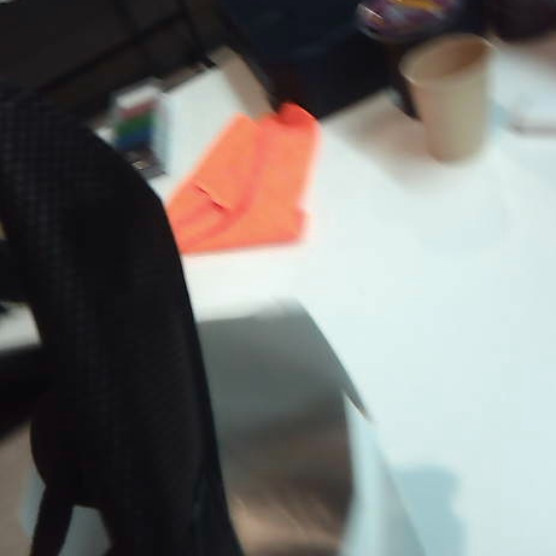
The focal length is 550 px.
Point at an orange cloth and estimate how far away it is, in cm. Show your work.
Pixel: (239, 200)
Opposite edges: (181, 185), (309, 170)
Size in pixels = sqrt((309 - 181)**2 + (185 - 170)**2) = 129 px
Actual size ~ 15.6 cm
Depth = focal length * actual size / size in pixels = 550 * 15.6 / 129 = 66.5 cm
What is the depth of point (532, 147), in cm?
52.2
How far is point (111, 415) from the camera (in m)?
0.076
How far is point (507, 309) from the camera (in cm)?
41.5
